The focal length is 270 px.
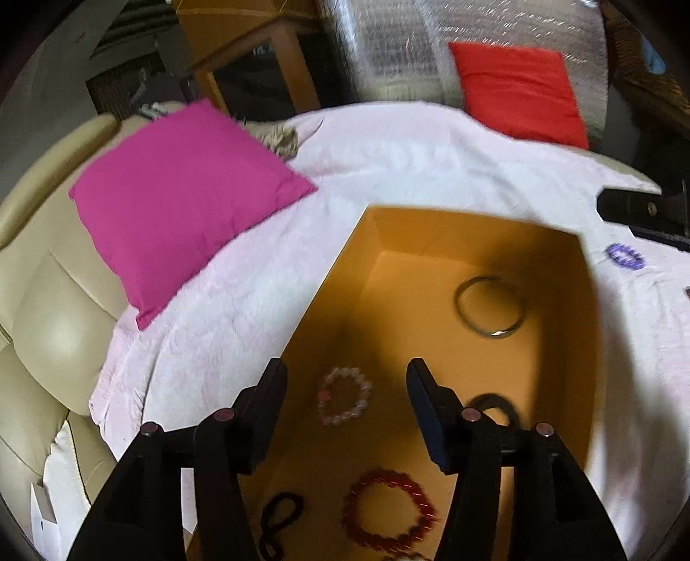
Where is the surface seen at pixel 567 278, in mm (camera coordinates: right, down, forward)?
(190, -15, 165)

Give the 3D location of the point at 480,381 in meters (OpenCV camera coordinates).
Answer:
(0.100, 0.062, 0.168)

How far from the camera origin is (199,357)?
0.876 ft

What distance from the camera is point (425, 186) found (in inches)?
14.48

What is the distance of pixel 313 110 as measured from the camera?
715mm

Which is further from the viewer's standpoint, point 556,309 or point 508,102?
point 508,102

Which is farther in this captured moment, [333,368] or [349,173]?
[349,173]

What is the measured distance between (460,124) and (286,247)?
0.430 m

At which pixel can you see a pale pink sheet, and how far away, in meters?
[410,164], 0.436 meters

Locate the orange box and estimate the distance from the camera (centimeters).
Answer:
[345, 276], 21.9 centimeters

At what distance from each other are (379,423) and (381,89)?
3.373 ft

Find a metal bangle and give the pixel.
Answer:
[490,309]

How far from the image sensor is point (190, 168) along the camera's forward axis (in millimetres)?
350

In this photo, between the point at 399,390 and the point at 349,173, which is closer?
the point at 399,390

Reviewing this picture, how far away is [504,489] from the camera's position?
11.5cm

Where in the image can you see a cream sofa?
[52,311]

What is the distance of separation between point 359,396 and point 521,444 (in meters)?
0.139

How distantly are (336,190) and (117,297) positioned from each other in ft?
1.475

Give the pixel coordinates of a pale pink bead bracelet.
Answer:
(343, 395)

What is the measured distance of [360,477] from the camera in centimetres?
15.2

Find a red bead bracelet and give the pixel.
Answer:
[388,509]

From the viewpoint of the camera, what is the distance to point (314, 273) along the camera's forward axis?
29.4 cm

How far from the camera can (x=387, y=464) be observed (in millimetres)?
153
